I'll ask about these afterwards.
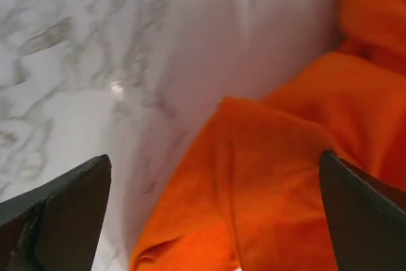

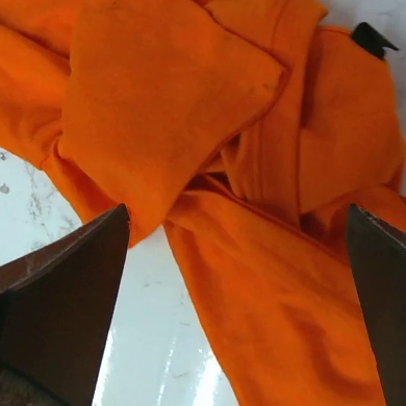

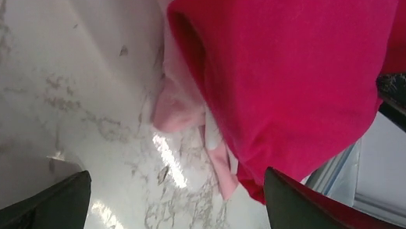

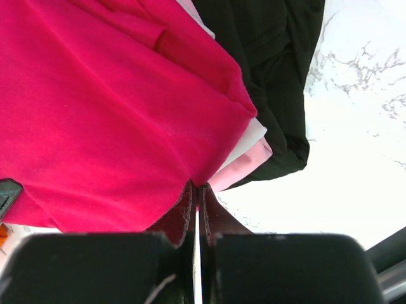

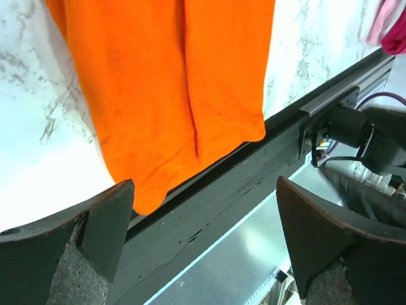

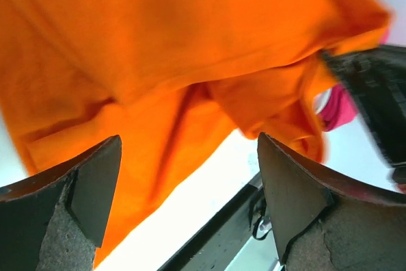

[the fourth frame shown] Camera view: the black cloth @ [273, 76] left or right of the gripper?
Right
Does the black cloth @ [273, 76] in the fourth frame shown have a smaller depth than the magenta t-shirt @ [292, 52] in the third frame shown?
No
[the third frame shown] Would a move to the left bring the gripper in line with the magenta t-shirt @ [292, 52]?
No
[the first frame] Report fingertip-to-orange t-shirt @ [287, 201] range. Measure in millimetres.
Around 49 mm
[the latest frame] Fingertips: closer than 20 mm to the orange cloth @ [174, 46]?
No
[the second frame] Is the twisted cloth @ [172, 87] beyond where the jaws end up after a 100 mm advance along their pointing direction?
No
